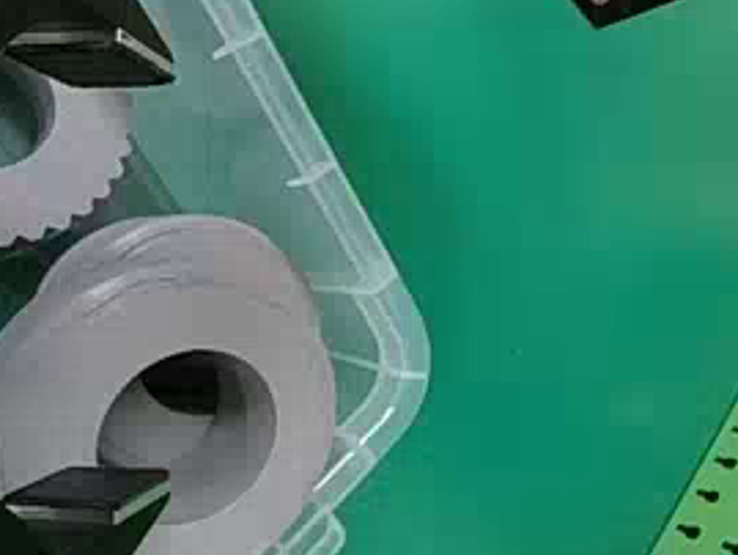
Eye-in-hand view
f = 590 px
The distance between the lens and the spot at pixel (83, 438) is 15.1cm.
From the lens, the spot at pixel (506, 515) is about 47.6cm away.
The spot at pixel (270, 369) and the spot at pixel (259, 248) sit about 6.3cm from each other.
